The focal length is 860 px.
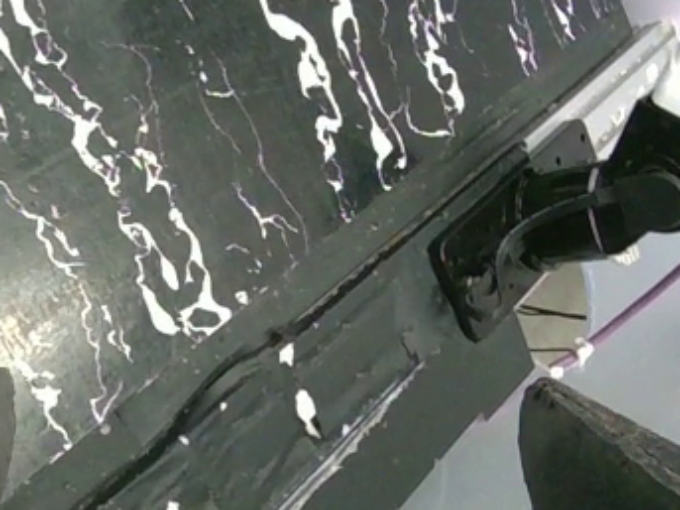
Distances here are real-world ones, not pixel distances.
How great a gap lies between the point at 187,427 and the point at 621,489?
0.992ft

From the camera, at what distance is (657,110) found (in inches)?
18.53

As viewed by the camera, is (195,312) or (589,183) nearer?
(195,312)

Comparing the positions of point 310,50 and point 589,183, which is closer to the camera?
point 310,50

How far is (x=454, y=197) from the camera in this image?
1.764 ft

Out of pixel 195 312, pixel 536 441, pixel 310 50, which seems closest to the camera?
pixel 536 441

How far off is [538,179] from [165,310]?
280 mm

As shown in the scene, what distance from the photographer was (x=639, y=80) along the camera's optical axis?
73.0 cm

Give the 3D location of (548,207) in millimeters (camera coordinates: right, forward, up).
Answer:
(127, 538, 29)

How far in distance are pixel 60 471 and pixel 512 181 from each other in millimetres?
345

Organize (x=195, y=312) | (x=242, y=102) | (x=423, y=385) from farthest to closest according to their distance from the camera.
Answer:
1. (x=423, y=385)
2. (x=242, y=102)
3. (x=195, y=312)

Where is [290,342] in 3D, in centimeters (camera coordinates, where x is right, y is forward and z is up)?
(-2.6, 43.4, -4.4)

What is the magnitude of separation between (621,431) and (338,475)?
34.6cm

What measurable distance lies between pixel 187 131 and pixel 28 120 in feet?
0.26

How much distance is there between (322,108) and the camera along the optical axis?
462 millimetres

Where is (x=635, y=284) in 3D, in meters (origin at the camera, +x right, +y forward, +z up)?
(0.230, 0.689, -0.024)

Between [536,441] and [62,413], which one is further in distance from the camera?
[62,413]

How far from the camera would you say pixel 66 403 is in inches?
13.46

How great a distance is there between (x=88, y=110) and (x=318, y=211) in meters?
0.14

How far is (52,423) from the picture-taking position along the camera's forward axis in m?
0.34

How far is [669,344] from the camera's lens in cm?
72.1

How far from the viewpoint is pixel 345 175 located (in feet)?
1.54

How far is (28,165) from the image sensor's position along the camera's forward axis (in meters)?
0.34
